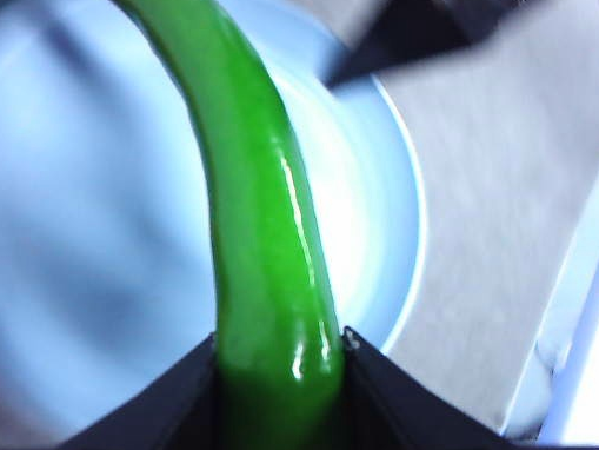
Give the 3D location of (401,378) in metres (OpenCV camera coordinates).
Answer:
(0.019, 0.029, 0.102)

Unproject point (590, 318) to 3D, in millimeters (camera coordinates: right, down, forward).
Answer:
(201, 65, 377)

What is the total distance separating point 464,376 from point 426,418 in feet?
0.87

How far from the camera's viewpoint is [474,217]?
0.38m

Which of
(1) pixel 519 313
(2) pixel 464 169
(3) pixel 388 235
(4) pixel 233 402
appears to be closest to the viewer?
(4) pixel 233 402

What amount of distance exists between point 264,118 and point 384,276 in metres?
0.21

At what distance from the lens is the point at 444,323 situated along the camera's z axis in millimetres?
341

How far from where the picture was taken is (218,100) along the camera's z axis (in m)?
0.12

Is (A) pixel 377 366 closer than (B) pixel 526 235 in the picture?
Yes

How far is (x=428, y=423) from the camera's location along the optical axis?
0.09m

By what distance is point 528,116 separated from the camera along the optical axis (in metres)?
0.42

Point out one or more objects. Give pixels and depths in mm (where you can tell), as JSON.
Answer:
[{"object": "pepper", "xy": [258, 238], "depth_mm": 110}, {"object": "blue plate", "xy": [53, 250]}]

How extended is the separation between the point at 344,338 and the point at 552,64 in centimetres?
41.4

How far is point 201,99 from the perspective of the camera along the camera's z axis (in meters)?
0.12

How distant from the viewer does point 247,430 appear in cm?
10.2

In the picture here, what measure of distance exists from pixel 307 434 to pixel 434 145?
1.048 feet

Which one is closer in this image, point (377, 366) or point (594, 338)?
point (377, 366)

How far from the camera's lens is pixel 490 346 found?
34.4 cm
